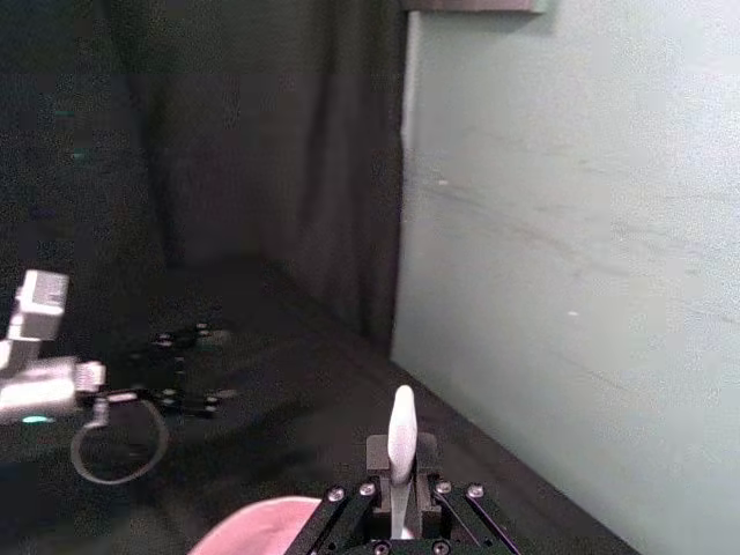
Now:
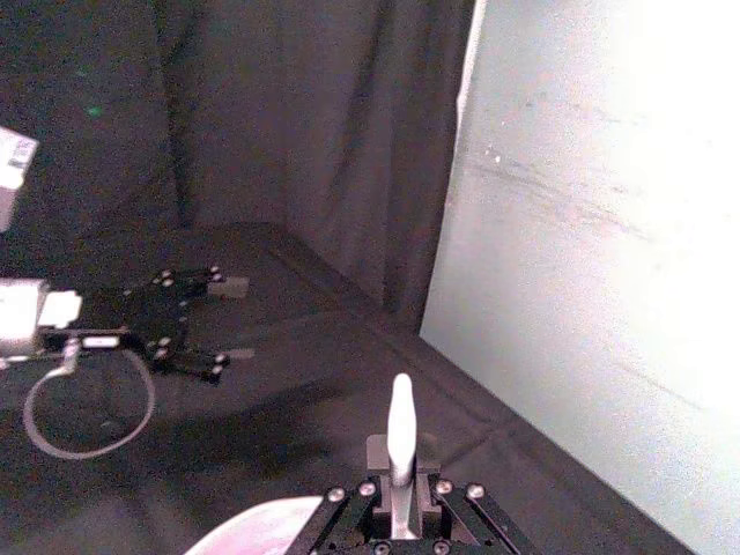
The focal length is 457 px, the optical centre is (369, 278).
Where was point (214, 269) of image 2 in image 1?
[200, 326]
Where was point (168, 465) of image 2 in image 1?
[181, 481]
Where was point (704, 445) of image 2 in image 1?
[624, 417]
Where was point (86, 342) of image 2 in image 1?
[110, 398]
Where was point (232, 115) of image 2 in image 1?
[205, 167]
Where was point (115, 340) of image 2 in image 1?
[132, 395]
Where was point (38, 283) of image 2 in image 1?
[72, 360]
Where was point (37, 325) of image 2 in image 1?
[75, 391]
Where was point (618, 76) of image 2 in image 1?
[529, 115]
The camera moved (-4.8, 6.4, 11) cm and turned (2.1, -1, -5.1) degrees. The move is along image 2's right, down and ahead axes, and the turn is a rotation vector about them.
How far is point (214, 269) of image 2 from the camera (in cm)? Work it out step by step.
In image 1: (200, 326)
Lens distortion: small
Without the rotation = (200, 326) rotated by (-2.1, 1, 5.1) degrees = (204, 328)
Shift in y = 328 - 269 = 59 px
Pixels from centre = 328 - 278 = 50 px
Depth = (focal length · move down - pixels from centre · move ahead) / shift = (457 · 6.4 - 50 · 11) / 59 = (2924.8 - 550) / 59 = 2374.8 / 59 = 40.3 cm
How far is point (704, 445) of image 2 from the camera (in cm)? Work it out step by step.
In image 1: (624, 417)
Lens distortion: small
Without the rotation = (624, 417) rotated by (-2.1, 1, 5.1) degrees = (623, 460)
Shift in x = 623 - 704 = -81 px
Pixels from centre = 623 - 369 = 254 px
Depth = (focal length · move right - pixels from centre · move ahead) / shift = (457 · (-4.8) - 254 · 11) / (-81) = (-2193.6 - 2794) / (-81) = -4987.6 / (-81) = 61.6 cm
